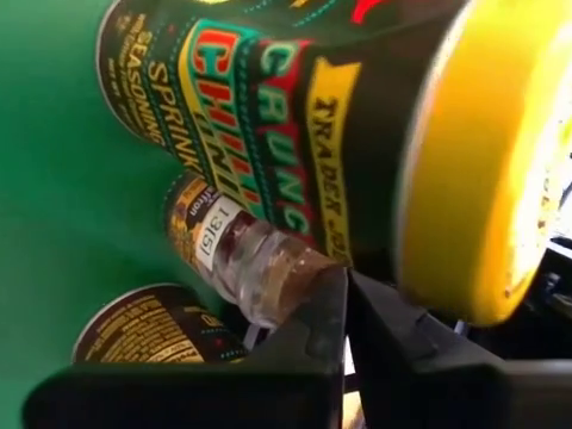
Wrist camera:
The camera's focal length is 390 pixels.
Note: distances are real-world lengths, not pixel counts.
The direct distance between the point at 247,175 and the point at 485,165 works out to 1.8 inches.
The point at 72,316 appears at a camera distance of 5.2 inches.
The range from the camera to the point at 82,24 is 4.1 inches.
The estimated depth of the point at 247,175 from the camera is 3.0 inches.
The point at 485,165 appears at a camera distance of 1.7 inches.
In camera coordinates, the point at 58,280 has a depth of 5.0 inches.
